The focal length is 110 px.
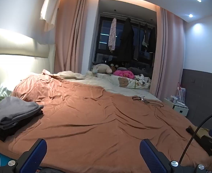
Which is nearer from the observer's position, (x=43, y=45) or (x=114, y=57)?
(x=43, y=45)

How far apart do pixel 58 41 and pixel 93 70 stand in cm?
84.2

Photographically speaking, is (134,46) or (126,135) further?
(134,46)

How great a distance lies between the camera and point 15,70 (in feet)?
2.75

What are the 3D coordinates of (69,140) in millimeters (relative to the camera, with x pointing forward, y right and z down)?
(385, -142, 210)

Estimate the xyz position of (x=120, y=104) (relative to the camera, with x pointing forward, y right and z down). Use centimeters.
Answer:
(95.5, 12.5, 15.6)

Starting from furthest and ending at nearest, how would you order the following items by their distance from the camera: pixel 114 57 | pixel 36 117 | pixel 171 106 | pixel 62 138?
pixel 114 57
pixel 171 106
pixel 36 117
pixel 62 138

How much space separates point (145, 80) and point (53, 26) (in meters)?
1.92

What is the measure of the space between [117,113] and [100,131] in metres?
0.31

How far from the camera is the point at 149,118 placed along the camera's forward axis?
0.79 metres

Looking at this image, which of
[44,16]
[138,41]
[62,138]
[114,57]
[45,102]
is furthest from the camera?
[114,57]

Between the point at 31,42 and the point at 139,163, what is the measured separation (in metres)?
1.60

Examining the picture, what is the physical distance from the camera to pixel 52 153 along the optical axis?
0.946 ft

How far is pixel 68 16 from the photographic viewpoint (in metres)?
1.70

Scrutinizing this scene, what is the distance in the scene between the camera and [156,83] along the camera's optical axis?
1.91 meters

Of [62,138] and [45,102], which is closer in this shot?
[62,138]

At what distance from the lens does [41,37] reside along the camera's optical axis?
148.3cm

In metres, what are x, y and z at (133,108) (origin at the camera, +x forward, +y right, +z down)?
(0.926, 0.240, 0.180)

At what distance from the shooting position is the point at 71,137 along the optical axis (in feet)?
1.34

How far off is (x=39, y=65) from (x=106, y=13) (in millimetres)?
2094

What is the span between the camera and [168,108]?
1.07 m

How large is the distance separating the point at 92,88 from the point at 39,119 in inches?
31.67

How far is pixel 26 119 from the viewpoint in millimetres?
430
